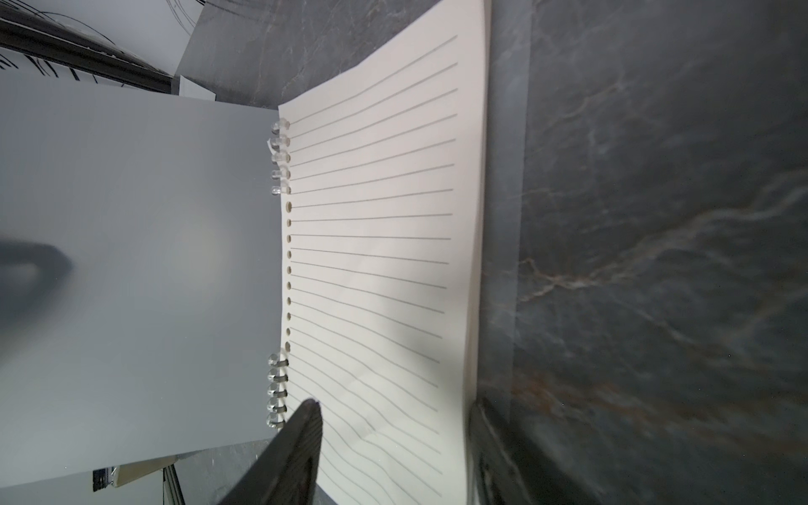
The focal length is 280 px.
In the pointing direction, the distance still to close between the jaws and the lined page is 5.6 centimetres.
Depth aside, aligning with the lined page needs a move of 0.7 centimetres left and 5.0 centimetres up.
